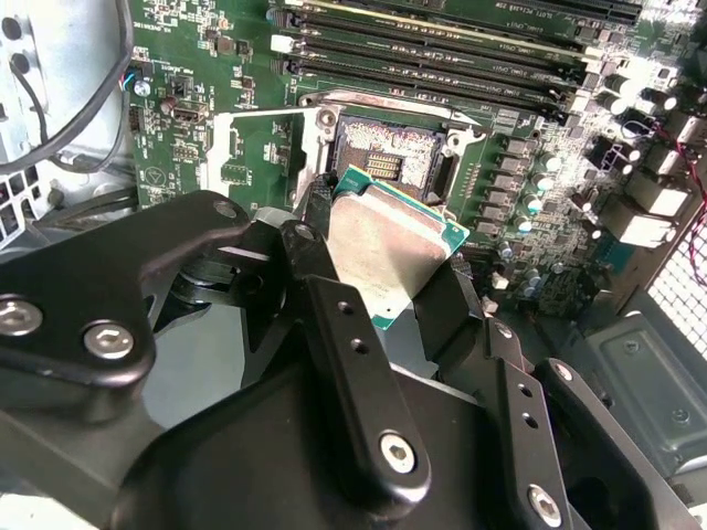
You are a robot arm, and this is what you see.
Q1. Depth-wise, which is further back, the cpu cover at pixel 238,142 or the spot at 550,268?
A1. the spot at 550,268

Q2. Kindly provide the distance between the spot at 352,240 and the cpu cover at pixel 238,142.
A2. 0.139 meters

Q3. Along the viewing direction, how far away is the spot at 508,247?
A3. 0.276 meters

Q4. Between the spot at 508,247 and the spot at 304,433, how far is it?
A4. 0.236 meters

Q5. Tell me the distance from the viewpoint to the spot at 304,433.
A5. 0.068 meters

